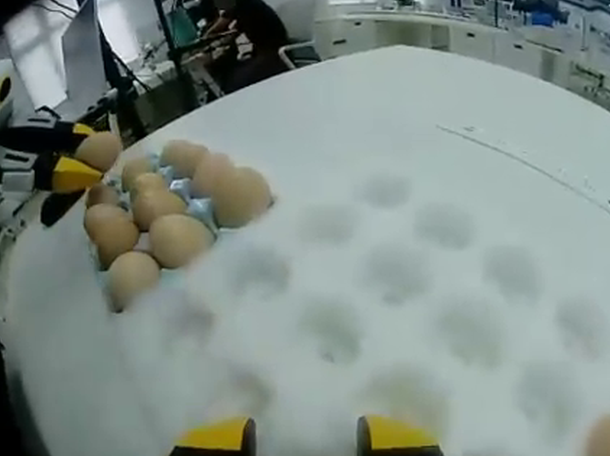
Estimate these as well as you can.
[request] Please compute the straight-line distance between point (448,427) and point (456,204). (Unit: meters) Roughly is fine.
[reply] roughly 0.15 m
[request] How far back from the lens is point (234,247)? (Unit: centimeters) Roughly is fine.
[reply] Around 19 cm.
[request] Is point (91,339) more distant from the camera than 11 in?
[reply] no
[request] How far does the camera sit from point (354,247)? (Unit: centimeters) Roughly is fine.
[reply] About 17 cm.
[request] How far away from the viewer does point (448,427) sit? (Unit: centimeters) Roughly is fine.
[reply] It's about 9 cm away.
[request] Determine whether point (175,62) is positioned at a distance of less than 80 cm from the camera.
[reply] no
